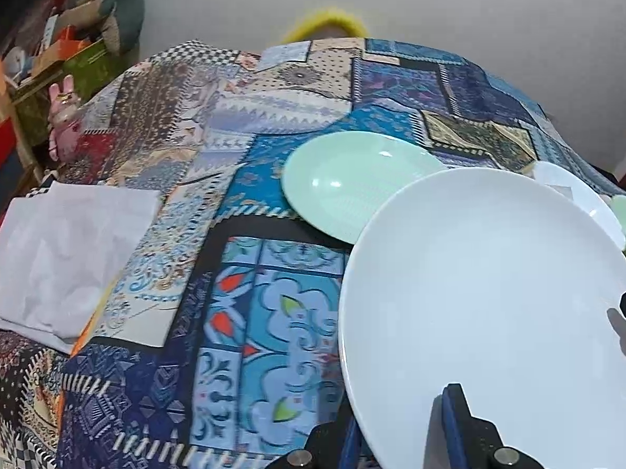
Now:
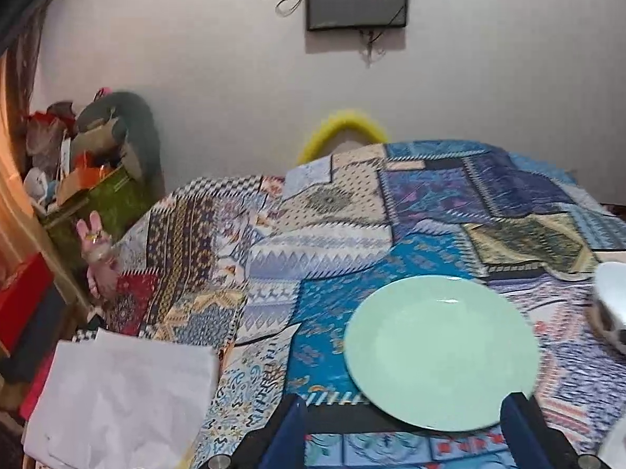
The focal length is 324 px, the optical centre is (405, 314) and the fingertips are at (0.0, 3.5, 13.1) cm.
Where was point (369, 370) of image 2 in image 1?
[302, 192]
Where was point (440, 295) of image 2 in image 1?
[382, 150]
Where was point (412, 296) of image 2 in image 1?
[356, 145]
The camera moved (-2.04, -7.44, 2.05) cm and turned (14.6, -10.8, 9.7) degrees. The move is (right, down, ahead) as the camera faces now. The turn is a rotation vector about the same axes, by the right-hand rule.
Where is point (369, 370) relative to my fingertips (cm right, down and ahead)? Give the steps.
Match in image 1: (302, 192)
Lens distortion: too large to triangulate
Depth by eye ~ 27.6 cm
Right of the camera = (x - centre x) * depth / focal length = (369 - 405) * 27.6 / 324 = -3.1 cm
Down from the camera = (y - centre y) * depth / focal length = (370 - 314) * 27.6 / 324 = 4.8 cm
Offset = (right, down, depth) - fingertips = (-3.1, 4.8, 27.6) - (0.0, 3.5, 13.1) = (-3.1, 1.3, 14.5) cm
If I closed now, would that point be between the fingertips? no
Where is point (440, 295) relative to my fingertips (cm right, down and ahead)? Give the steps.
Match in image 1: (382, 150)
Lens distortion: too large to triangulate
Depth by eye ~ 35.2 cm
Right of the camera = (x - centre x) * depth / focal length = (440 - 405) * 35.2 / 324 = 3.8 cm
Down from the camera = (y - centre y) * depth / focal length = (295 - 314) * 35.2 / 324 = -2.1 cm
Offset = (right, down, depth) - fingertips = (3.8, -2.1, 35.2) - (0.0, 3.5, 13.1) = (3.8, -5.6, 22.1) cm
If I closed now, would that point be between the fingertips? no
